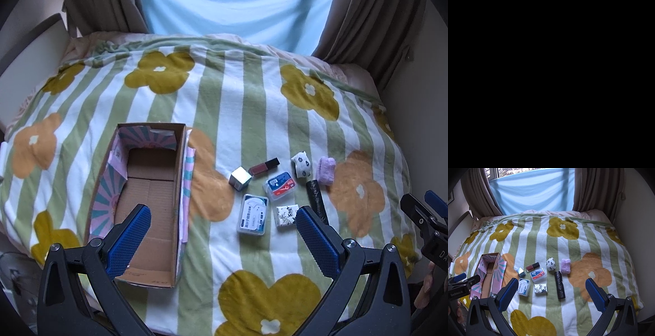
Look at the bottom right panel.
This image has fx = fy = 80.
Give the depth of the purple cloth at x=565, y=266 relative to the camera. Round it.
43 cm

Actual length of the purple cloth at x=565, y=266, please. Round it.
8 cm

In the real world, how wide is the tissue pack at x=540, y=288? Round it.
6 cm

Which one's nearer, the silver cube at x=521, y=272 or the striped flowered blanket at x=538, y=240?
The silver cube

